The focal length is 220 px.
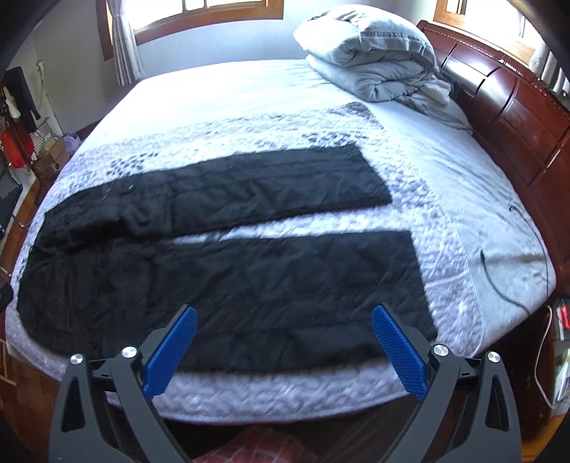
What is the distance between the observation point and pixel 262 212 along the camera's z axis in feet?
1.268

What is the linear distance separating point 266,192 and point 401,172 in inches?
13.78

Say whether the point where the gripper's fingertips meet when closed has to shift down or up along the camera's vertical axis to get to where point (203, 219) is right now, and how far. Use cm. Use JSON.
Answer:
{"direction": "up", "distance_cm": 7.7}

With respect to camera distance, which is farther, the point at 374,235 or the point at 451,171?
the point at 451,171

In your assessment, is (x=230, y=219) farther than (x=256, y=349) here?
Yes

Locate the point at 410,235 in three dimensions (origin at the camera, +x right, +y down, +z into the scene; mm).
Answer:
(246, -12, 377)

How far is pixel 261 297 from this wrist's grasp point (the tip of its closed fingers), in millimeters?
191

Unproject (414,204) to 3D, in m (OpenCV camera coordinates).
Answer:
(0.290, -0.084, 0.422)

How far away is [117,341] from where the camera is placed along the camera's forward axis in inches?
9.83

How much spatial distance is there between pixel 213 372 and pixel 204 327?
69 mm

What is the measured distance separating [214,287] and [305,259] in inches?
5.83

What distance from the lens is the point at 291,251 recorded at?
35.0cm

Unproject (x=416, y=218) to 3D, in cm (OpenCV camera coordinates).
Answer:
(28.0, -5.0, 40.2)

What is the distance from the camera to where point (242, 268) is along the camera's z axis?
33.1 centimetres

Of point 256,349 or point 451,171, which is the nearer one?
point 256,349

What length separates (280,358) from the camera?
0.272 metres

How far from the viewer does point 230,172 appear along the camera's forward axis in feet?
1.449

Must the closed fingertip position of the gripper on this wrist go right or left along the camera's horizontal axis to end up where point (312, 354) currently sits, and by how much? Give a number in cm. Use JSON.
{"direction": "right", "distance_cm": 3.7}

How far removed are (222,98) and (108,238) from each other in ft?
2.415

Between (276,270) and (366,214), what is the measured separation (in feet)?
0.692

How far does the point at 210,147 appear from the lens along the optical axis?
21.46 inches

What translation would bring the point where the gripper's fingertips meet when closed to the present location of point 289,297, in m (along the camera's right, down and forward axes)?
(0.005, 0.044, 0.183)

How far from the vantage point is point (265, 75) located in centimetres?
90.3

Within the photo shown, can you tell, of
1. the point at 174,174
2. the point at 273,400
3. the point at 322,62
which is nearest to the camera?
the point at 273,400

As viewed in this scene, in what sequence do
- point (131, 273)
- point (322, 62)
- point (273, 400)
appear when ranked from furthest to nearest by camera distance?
1. point (322, 62)
2. point (131, 273)
3. point (273, 400)

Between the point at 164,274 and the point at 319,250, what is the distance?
259 mm

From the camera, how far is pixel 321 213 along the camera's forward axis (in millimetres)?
403
